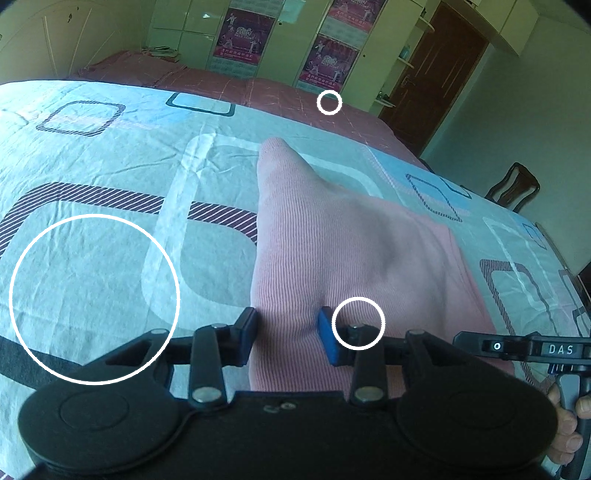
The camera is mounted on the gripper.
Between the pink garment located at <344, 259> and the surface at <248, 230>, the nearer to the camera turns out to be the pink garment located at <344, 259>.
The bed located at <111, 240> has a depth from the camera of 17 cm.
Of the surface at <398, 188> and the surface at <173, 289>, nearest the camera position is the surface at <173, 289>.
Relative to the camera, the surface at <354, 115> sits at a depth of 157 cm.
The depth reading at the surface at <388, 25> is 163 cm.
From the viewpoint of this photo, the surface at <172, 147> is 27 cm away.
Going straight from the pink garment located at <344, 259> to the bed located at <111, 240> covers 16 cm.
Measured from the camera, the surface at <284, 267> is 16 cm away.
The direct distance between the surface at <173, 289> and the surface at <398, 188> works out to 36 cm.
